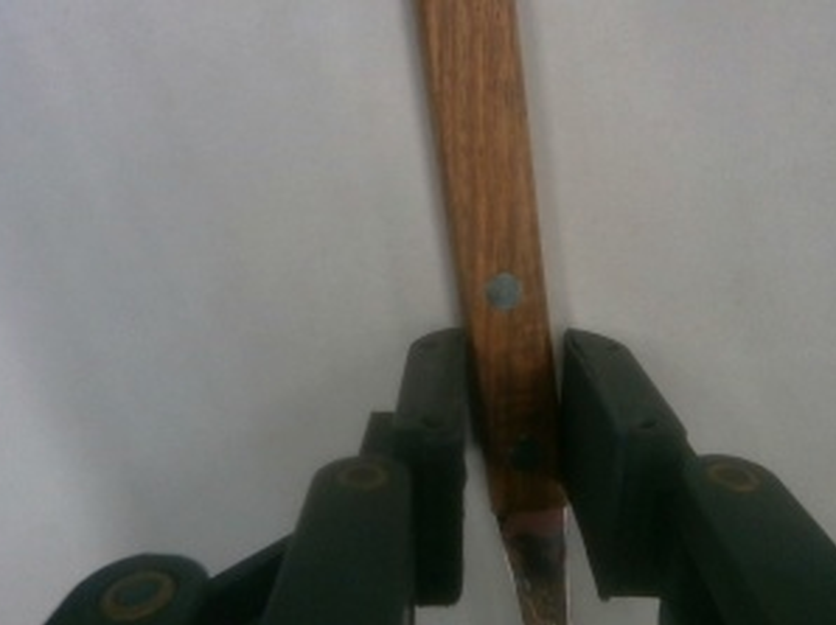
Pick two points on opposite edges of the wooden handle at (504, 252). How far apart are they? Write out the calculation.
Real size ≈ 1.1 cm
Edge pixels: (455, 258), (539, 248)
Size in pixels = √((539 - 455)² + (258 - 248)²) = 85 px
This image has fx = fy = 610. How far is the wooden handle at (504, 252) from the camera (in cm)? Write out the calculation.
Distance = focal length × real size / size in pixels = 610 × 1.1 / 85 = 7.9 cm
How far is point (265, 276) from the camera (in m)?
0.11
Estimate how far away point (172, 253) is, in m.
0.11
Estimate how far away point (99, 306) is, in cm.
11.0
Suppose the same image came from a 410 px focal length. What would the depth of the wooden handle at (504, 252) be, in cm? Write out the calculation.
Distance = focal length × real size / size in pixels = 410 × 1.1 / 85 = 5.3 cm
